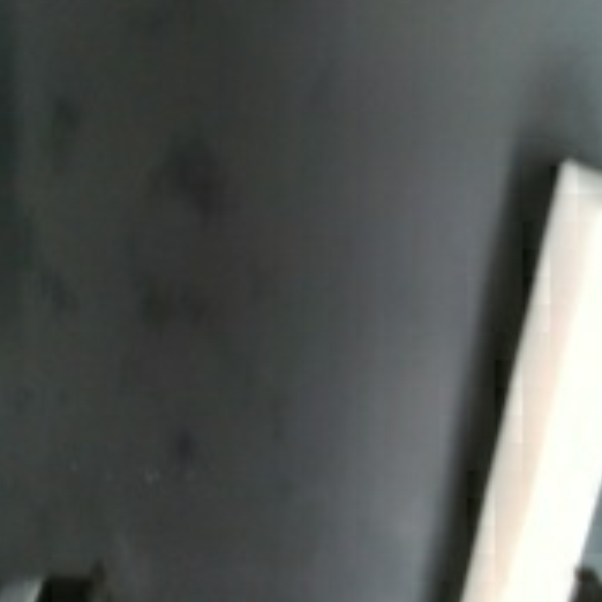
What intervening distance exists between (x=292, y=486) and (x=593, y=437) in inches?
4.20

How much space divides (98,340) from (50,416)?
26 millimetres

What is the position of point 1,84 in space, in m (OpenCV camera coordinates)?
(-0.094, -0.038, 0.175)

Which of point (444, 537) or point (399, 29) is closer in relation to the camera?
point (399, 29)

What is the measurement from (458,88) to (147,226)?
0.354ft

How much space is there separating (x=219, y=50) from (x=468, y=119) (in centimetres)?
8.3

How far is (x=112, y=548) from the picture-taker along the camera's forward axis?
0.713 feet

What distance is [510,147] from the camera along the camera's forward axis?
18.7 centimetres

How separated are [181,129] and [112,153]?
23 mm

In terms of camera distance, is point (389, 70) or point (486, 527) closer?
point (389, 70)

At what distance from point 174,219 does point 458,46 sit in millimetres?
100

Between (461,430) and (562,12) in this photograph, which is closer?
(562,12)

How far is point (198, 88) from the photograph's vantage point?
0.178m

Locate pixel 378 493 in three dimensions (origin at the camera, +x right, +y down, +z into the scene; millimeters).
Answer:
(31, 43, 217)

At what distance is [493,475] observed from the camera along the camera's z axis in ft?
0.708

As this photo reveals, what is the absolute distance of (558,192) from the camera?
0.624ft

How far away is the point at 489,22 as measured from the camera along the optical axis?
17.8 centimetres

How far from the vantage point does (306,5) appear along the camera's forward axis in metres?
0.174

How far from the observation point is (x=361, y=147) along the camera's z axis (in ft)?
0.606

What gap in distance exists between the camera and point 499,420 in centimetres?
21.1

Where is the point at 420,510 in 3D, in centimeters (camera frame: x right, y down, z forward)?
(4.8, 4.8, 21.9)
